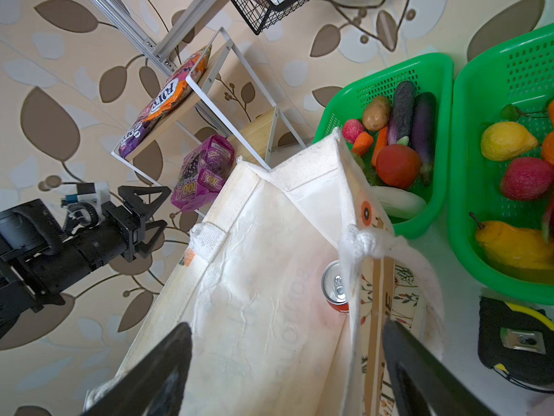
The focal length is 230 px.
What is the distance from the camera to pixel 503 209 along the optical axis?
31.2 cm

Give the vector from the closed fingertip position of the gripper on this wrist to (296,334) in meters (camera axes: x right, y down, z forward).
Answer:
(0.023, 0.104, 0.208)

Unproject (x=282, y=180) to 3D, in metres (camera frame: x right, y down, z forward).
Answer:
(0.007, -0.024, 0.220)

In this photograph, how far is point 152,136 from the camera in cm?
48.0

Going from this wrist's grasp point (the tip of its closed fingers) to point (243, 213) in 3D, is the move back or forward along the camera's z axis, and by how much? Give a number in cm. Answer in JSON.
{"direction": "forward", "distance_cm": 17.6}

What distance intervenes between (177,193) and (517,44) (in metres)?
0.685

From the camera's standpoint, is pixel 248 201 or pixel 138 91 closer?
pixel 248 201

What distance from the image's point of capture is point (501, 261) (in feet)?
0.809

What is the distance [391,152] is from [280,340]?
13.09 inches

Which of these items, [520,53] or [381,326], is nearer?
[381,326]

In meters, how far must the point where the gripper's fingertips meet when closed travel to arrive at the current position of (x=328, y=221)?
0.161

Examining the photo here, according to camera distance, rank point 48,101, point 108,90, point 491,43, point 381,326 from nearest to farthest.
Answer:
1. point 381,326
2. point 491,43
3. point 48,101
4. point 108,90

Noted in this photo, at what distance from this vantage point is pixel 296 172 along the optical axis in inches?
8.22

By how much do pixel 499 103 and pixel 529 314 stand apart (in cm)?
32.8

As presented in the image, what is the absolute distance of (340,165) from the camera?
158 millimetres

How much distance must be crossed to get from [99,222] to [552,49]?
73.1 cm

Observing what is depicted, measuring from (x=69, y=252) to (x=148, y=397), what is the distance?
14.62 inches

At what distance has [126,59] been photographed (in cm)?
67.1

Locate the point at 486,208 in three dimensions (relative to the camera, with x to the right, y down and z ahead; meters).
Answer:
(0.301, 0.001, 0.317)

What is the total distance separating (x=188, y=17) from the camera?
0.546 meters

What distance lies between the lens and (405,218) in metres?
0.373

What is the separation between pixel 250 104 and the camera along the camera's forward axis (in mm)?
744

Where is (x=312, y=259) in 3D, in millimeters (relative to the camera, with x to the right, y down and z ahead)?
(53, 68, 332)

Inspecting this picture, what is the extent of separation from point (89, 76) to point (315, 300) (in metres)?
0.747

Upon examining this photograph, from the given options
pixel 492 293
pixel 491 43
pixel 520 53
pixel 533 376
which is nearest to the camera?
pixel 533 376

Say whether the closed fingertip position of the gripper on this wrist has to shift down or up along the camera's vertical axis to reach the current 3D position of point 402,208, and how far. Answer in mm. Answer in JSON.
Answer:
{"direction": "up", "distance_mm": 47}

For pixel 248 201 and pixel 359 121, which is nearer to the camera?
pixel 248 201
